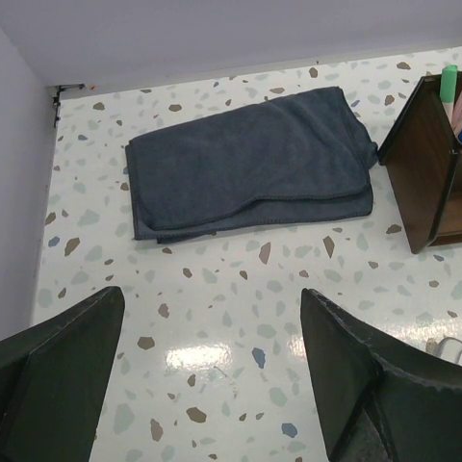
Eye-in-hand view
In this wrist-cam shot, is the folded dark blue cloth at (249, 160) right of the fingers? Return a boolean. true
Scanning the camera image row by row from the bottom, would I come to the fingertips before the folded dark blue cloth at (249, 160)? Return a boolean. True.
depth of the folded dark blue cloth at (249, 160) 47.7 centimeters, roughly.
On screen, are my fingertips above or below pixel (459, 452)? The fingertips appear above pixel (459, 452) in the camera image.
